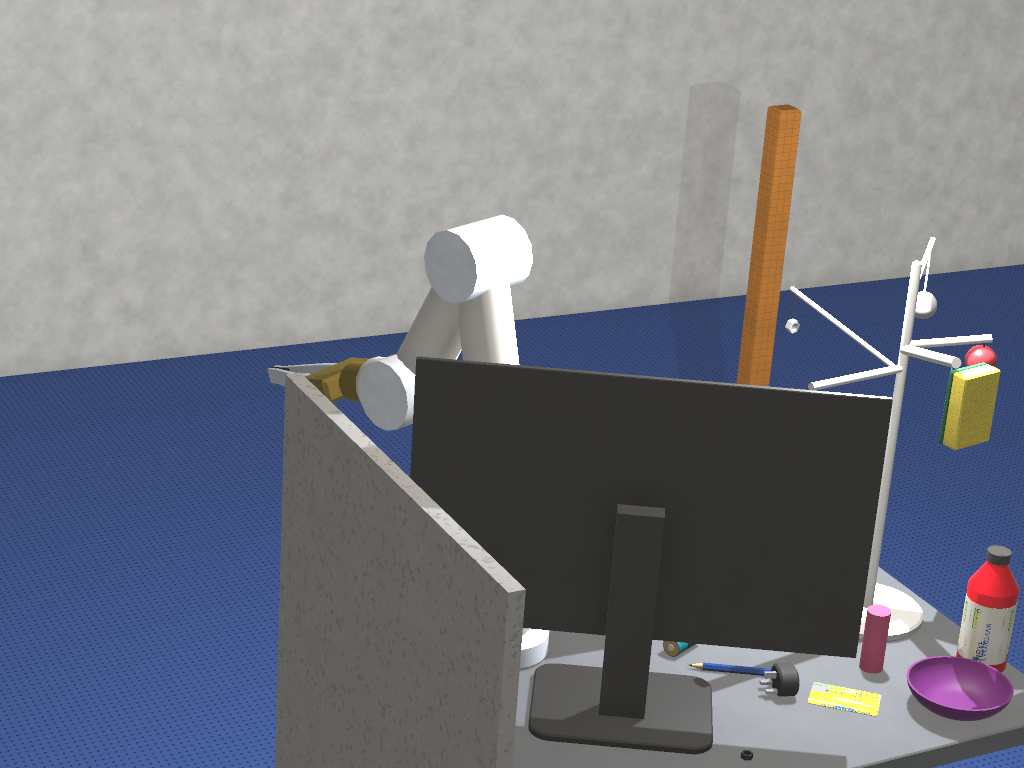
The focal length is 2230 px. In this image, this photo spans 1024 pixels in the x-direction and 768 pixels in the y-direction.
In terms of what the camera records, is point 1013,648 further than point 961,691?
Yes

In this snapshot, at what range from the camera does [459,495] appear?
2602mm

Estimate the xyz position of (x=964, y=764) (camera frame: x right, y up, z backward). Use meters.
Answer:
(0.809, -0.680, -3.980)

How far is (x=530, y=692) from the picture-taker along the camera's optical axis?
8.956 feet

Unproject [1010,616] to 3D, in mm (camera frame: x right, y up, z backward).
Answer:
(631, -294, -2816)

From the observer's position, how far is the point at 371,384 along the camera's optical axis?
9.035 feet

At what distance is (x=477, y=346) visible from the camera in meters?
2.670

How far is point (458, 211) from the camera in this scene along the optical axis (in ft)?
18.539

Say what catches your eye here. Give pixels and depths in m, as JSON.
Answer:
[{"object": "bowl", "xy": [959, 687], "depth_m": 2.796}, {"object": "charger", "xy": [782, 680], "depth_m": 2.740}]

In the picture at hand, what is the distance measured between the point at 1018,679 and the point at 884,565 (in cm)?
184.9

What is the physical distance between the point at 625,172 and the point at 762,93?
1.433 feet

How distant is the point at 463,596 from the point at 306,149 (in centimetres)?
317.6

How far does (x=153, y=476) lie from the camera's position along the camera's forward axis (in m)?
4.848

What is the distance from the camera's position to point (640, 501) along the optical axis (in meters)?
2.589

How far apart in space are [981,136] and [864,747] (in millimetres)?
3896

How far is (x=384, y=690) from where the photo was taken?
2.591m

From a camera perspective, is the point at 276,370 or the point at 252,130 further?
the point at 252,130

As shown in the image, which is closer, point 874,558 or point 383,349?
point 874,558
